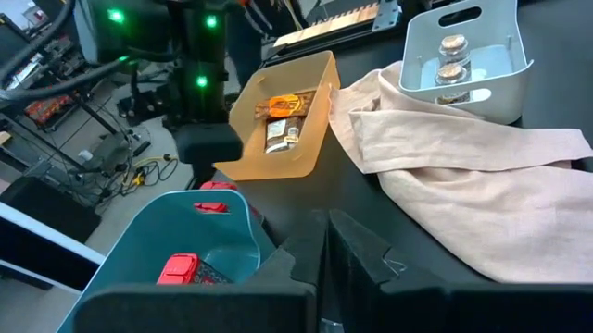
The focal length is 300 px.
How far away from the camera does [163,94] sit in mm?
304

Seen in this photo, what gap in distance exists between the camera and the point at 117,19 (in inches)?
9.42

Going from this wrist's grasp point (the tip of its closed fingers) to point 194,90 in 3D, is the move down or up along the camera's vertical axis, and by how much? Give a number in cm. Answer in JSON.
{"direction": "up", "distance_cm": 10.2}

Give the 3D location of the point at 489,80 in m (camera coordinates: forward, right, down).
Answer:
(0.321, 0.206, -0.096)

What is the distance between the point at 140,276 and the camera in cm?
37.3

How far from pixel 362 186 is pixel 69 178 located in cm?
319.5

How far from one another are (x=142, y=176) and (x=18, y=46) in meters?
1.404

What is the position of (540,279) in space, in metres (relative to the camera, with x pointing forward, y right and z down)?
(0.247, 0.201, 0.092)

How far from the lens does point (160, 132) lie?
10.363 feet

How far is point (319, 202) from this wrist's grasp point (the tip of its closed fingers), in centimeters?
31.2

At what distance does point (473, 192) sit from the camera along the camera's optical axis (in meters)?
0.304

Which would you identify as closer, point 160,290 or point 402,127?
point 160,290

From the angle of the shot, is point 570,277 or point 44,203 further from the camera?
point 44,203

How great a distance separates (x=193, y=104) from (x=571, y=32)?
51.9 centimetres

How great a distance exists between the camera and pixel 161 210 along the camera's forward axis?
386mm

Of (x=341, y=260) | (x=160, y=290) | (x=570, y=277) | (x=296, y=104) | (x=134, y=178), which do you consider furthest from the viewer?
(x=134, y=178)

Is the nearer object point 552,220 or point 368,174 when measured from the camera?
point 552,220

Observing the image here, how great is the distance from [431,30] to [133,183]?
109.65 inches

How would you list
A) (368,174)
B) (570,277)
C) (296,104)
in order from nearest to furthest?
(570,277) → (368,174) → (296,104)

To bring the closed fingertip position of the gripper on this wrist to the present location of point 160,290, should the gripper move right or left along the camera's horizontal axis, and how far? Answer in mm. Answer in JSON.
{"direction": "left", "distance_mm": 26}

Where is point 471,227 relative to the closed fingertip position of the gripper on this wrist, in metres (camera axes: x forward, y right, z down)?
(0.175, 0.154, 0.036)

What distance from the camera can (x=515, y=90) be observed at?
0.324m

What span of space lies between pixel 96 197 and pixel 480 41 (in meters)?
3.147

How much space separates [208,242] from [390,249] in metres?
0.392

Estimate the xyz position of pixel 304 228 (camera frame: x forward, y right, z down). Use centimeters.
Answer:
(8.7, 0.2, 1.7)

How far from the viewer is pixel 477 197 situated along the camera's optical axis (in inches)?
11.71

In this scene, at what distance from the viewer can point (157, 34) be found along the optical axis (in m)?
0.264
